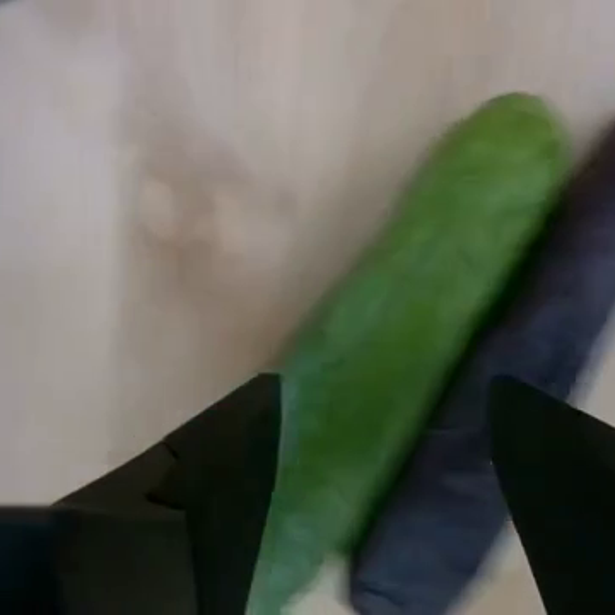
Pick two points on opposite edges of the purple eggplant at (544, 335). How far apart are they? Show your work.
True size ~ 2.6 cm
Edges: (495, 307), (587, 360)
Apparent size = sqrt((587 - 495)**2 + (360 - 307)**2) = 106 px
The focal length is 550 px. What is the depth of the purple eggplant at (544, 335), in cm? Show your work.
Depth = focal length * true size / apparent size = 550 * 2.6 / 106 = 13.5 cm
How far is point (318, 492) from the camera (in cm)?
13.9
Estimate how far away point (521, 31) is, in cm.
14.9
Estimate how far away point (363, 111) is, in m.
0.150
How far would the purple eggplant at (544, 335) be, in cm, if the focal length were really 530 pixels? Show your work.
Depth = focal length * true size / apparent size = 530 * 2.6 / 106 = 13.0 cm
